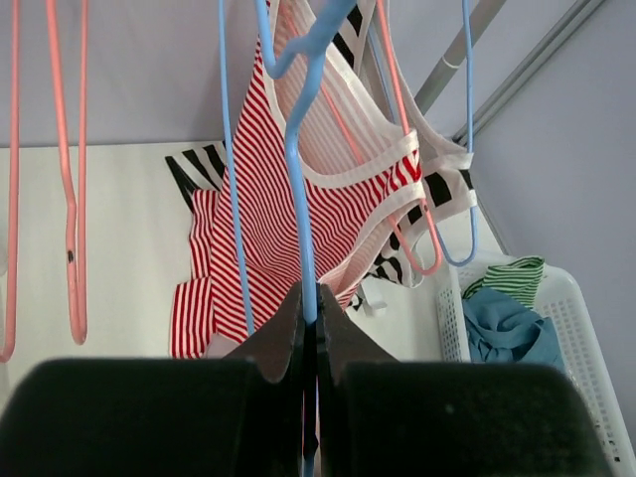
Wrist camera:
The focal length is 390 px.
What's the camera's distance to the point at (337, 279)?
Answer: 39.0 cm
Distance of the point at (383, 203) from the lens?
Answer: 30.8 cm
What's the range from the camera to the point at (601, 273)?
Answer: 70.7 cm
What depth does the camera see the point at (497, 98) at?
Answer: 83.1 cm
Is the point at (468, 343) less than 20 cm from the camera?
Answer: no
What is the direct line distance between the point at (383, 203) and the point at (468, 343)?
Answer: 37.1 cm
